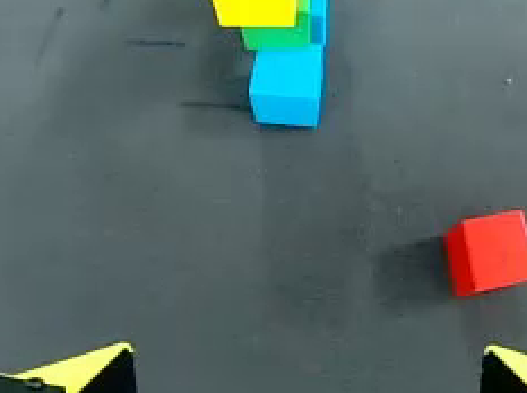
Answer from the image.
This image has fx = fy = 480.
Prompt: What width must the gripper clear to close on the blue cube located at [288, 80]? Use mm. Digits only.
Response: 32

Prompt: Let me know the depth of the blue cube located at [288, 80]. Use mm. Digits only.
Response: 208

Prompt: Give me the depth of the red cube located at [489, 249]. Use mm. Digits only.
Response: 186

